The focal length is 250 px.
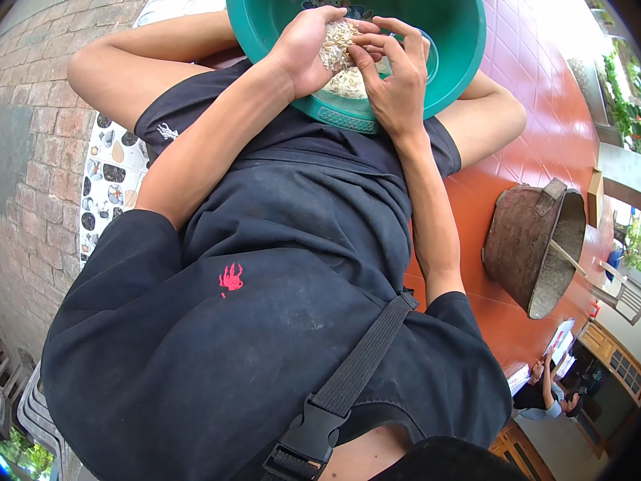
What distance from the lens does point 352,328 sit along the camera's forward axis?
0.19 meters

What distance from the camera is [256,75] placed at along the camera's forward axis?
183mm

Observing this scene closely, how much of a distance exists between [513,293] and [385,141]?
0.52 meters

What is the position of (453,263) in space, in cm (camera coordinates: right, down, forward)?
(20.7, 3.6, 34.2)

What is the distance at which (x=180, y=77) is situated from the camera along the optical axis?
0.23 m

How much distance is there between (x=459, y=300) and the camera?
0.966 feet

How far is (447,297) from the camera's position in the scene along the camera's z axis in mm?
300

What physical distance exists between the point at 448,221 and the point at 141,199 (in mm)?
403

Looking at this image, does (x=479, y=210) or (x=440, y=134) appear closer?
(x=440, y=134)

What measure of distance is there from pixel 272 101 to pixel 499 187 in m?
0.61

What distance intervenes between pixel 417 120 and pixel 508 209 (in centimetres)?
44.3

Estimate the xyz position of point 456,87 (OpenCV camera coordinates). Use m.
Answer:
(0.199, -0.217, 0.264)

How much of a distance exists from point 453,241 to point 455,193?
9.25 inches

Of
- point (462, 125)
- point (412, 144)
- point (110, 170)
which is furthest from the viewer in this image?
point (110, 170)

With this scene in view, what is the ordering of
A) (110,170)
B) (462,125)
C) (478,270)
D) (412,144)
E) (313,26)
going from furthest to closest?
1. (478,270)
2. (110,170)
3. (462,125)
4. (412,144)
5. (313,26)

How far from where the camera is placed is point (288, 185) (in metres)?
0.24

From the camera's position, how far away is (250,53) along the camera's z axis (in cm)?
19.3

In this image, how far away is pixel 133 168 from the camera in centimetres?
46.1

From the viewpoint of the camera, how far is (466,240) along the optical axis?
1.821 ft

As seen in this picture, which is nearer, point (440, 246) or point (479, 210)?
point (440, 246)

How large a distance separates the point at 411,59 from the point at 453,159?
0.19 metres

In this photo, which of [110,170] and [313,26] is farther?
[110,170]

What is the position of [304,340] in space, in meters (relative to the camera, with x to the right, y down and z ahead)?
(-0.011, 0.071, 0.166)
